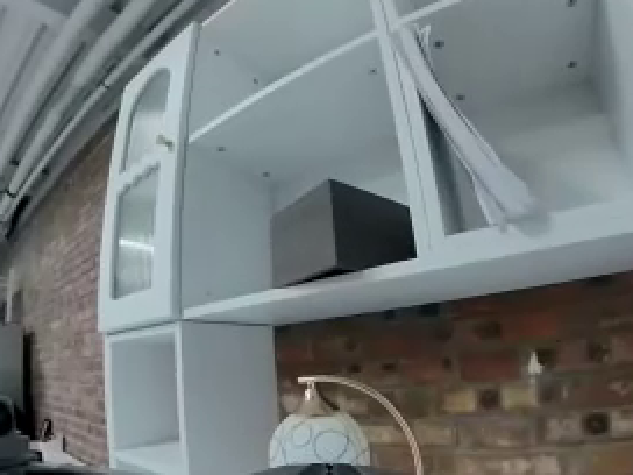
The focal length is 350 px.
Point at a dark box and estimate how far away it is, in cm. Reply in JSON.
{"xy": [338, 231], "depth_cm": 35.7}
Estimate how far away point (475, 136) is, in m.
0.302
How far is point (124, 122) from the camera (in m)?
0.748
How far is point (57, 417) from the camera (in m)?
1.620
